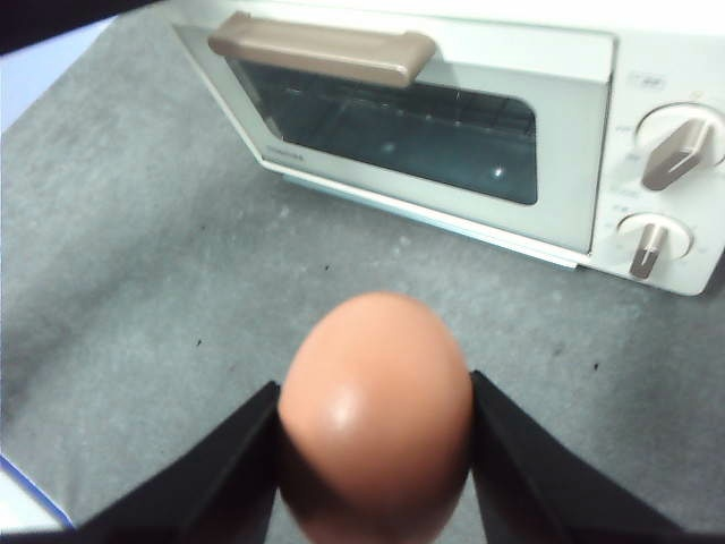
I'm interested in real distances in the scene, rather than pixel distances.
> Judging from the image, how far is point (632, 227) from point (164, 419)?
35.2 cm
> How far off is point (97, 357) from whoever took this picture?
I'd estimate 44.7 cm.
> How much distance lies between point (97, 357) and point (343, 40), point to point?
34.8 cm or so.
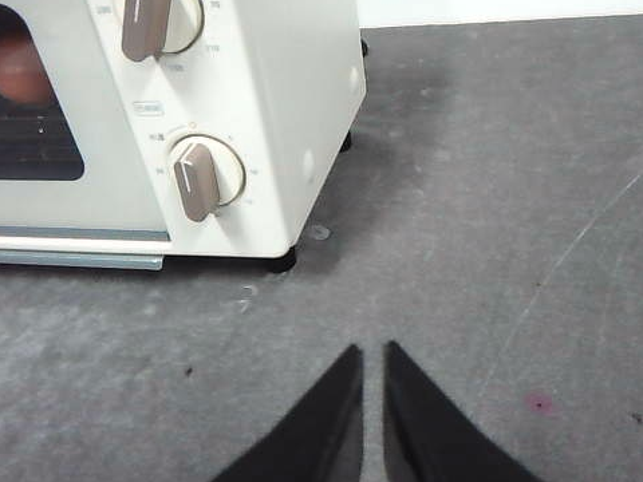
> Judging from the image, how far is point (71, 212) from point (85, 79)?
8.2 cm
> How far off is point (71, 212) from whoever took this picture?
I'd estimate 32.8 cm.
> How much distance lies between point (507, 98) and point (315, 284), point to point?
26.3 cm or so.
